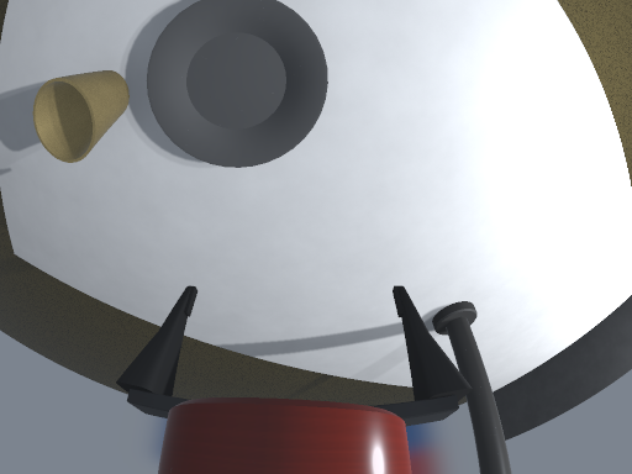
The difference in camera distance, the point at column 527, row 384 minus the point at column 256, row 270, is forty-seven centimetres.
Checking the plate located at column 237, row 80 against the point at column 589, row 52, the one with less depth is the plate located at column 237, row 80.
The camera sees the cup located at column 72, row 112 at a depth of twenty centimetres.
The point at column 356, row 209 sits thirty-four centimetres from the camera.
